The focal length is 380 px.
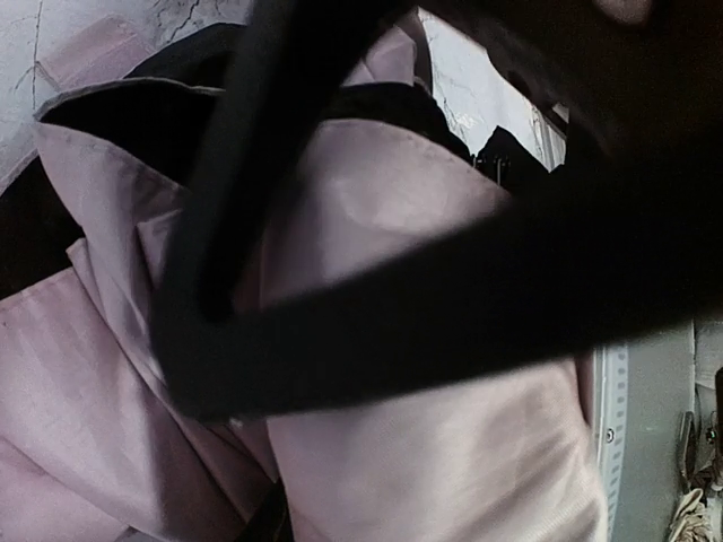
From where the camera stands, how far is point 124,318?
0.069 meters

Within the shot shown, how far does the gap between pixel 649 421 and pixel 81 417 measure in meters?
0.411

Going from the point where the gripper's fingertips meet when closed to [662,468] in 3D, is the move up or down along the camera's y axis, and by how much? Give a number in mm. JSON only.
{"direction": "down", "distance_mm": 168}

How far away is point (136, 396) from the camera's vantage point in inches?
2.77

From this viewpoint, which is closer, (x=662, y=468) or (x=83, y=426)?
(x=83, y=426)

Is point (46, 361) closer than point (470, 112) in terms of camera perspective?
Yes

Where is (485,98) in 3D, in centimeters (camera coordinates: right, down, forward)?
(6.2, -9.6, 18.2)

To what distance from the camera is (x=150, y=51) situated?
0.295ft

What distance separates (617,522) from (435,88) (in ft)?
1.143

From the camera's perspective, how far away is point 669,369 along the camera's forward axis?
34.3 centimetres

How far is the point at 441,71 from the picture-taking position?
16.5cm

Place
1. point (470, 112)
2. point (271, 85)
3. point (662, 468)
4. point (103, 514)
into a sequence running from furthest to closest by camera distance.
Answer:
point (662, 468) > point (470, 112) > point (103, 514) > point (271, 85)

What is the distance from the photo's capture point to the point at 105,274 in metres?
0.067

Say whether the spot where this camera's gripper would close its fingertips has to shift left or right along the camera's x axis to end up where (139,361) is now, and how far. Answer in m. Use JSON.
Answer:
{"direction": "left", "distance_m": 0.050}

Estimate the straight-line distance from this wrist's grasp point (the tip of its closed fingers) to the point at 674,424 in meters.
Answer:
0.491

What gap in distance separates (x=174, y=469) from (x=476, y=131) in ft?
0.587

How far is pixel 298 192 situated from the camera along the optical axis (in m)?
0.053

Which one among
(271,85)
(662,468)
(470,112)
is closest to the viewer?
(271,85)

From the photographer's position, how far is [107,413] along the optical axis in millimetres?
66

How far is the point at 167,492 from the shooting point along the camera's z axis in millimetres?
68

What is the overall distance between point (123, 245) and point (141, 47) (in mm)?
71

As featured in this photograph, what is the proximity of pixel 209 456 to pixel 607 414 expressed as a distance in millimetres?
253

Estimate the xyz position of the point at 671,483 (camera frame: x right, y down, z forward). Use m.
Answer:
(0.408, 0.276, 0.350)

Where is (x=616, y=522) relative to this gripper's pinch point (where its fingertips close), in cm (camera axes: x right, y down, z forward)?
(20.4, 14.9, 13.3)

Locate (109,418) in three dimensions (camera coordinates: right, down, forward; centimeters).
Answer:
(-5.6, 3.0, 6.6)

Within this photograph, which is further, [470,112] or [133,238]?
[470,112]

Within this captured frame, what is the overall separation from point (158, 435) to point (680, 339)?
1.910ft
